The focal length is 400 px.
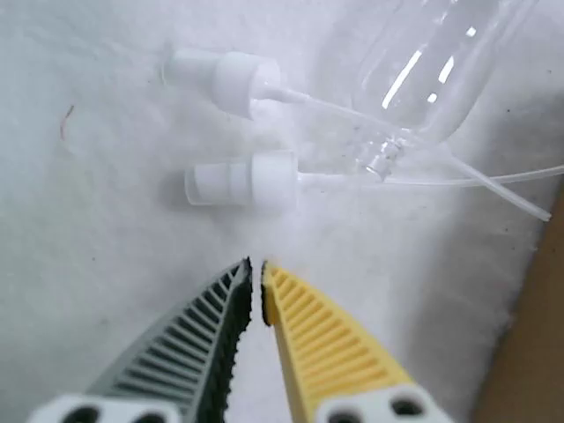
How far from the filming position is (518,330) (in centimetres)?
15.0

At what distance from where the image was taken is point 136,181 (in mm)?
158

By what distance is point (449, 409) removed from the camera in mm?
155

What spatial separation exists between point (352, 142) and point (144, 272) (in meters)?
0.096

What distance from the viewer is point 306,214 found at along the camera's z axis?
15.7 cm

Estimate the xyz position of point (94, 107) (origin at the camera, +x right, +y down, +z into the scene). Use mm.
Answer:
(-71, -39, 158)

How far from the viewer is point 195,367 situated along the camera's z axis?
3.50 inches

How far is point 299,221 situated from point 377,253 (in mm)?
33

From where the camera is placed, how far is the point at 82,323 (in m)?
0.156

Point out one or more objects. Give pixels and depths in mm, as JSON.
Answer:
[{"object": "bottle", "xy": [422, 70], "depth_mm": 158}]

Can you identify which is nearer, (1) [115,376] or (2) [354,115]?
(1) [115,376]

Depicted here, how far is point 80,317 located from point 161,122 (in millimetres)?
82

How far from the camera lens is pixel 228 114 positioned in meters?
0.158

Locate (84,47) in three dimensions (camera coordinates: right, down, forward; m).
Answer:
(-0.075, -0.063, 0.158)

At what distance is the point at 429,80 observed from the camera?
158mm

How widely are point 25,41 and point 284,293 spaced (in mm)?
141

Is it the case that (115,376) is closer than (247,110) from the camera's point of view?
Yes
